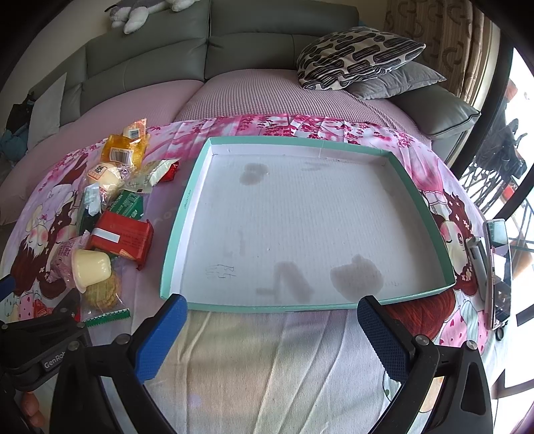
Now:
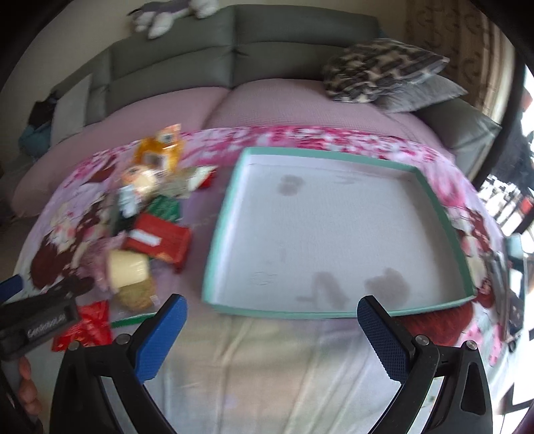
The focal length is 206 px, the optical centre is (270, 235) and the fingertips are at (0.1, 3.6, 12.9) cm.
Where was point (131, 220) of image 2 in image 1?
[96, 218]
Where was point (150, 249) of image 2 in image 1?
[113, 247]
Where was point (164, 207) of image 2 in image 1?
[127, 203]
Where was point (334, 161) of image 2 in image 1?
[302, 147]
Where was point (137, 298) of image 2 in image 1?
[103, 297]
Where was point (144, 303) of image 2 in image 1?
[109, 301]
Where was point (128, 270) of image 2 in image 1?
[92, 269]
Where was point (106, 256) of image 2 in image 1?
[72, 256]
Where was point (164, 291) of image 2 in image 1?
[128, 289]
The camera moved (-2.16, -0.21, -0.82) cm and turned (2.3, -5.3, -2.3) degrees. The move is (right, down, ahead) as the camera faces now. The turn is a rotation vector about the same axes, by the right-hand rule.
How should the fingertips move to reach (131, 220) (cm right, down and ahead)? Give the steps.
In image 1: (96, 218)
Lens distortion: too large to triangulate
Depth ≈ 20.2 cm
Right of the camera ≈ -16.4 cm
Down from the camera ≈ -1.8 cm
Offset = (right, down, depth) − fingertips = (-16.4, -1.8, 20.2) − (0.1, 3.6, 12.9) = (-16.5, -5.4, 7.3) cm
Would the fingertips close on that exact spot? no
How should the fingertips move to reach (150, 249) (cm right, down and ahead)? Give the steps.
In image 1: (113, 247)
Lens distortion: too large to triangulate
Depth ≈ 18.3 cm
Right of the camera ≈ -12.2 cm
Down from the camera ≈ 1.4 cm
Offset = (right, down, depth) − fingertips = (-12.2, 1.4, 18.3) − (0.1, 3.6, 12.9) = (-12.3, -2.2, 5.4) cm
Would the fingertips close on that exact spot? no
